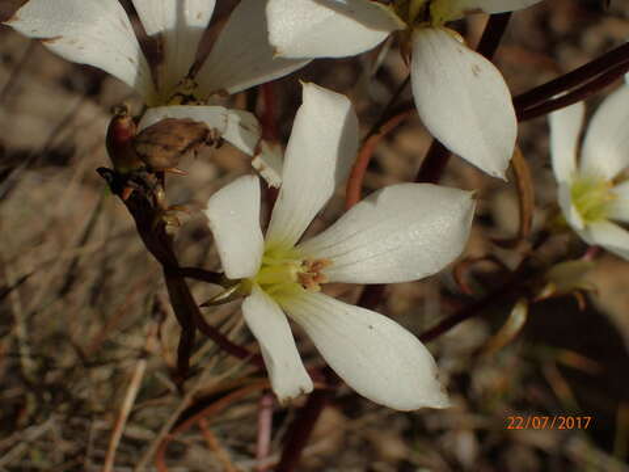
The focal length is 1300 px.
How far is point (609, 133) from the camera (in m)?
0.195
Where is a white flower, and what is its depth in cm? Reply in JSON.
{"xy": [337, 257], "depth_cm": 15.6}
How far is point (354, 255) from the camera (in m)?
0.155
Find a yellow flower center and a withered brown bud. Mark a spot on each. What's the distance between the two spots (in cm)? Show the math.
Yellow flower center: at (287, 273), depth ≈ 15.3 cm
Withered brown bud: at (169, 142), depth ≈ 13.4 cm
Difference in the image plane ≈ 1.8 cm
Depth difference = 15.3 - 13.4 = 1.9 cm
Straight-line distance = √(difference in the image plane² + depth difference²) = √(1.8² + 1.9²) = 2.6 cm
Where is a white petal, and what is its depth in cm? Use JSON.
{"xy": [396, 235], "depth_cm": 15.1}
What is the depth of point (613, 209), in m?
0.191
